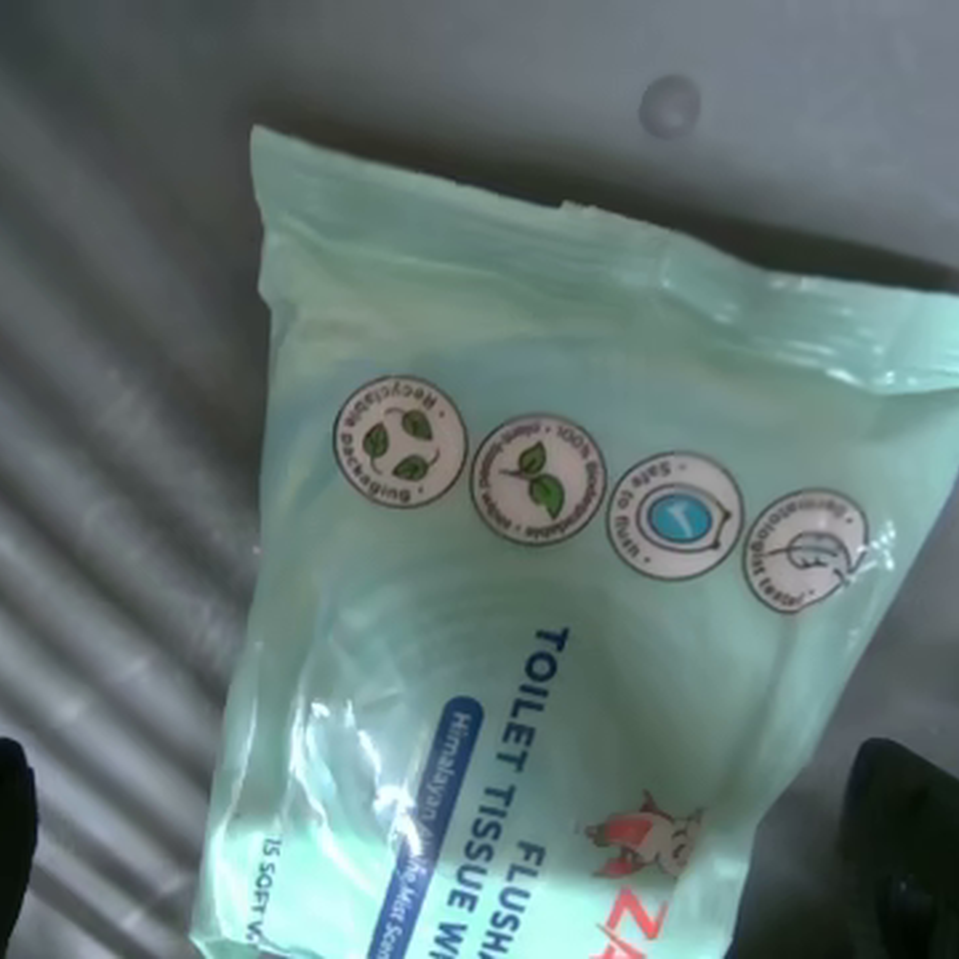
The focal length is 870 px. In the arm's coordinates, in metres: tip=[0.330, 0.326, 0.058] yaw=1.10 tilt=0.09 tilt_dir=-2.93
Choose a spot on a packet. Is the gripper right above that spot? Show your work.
Packet: pixel (616, 438)
Going straight down, the gripper lands at: (418, 735)
Error right in the picture ~ 0.020 m
Error up in the picture ~ 0.037 m
Picture right, in the arm's axes = (cos(yaw), sin(yaw)) = (cos(1.10), sin(1.10)) = (0.454, 0.891)
Picture up, in the arm's axes = (-sin(yaw), cos(yaw)) = (-0.891, 0.454)
Move = error right * picture right + error up * picture up = 0.020 * (0.454, 0.891) + 0.037 * (-0.891, 0.454) = (-0.024, 0.035) m
Goal = tip + move = (0.330, 0.326) + (-0.024, 0.035) = (0.306, 0.361) m
Distance to move = sqrt((-0.024)**2 + 0.035**2) = 0.042 m
Lined up (within 0.02 m)? 0.042 >= 0.02, so no
